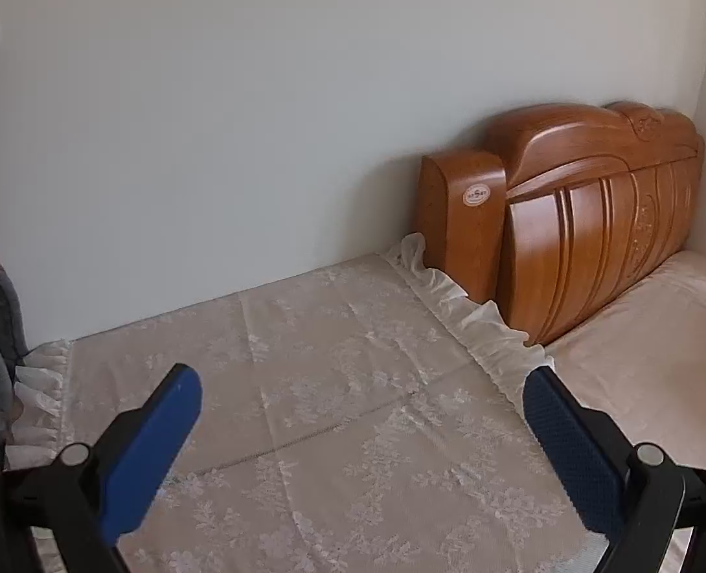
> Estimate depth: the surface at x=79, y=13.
12.1 inches.
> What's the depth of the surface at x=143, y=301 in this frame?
22.5 inches.
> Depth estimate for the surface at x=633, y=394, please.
31.9 inches.
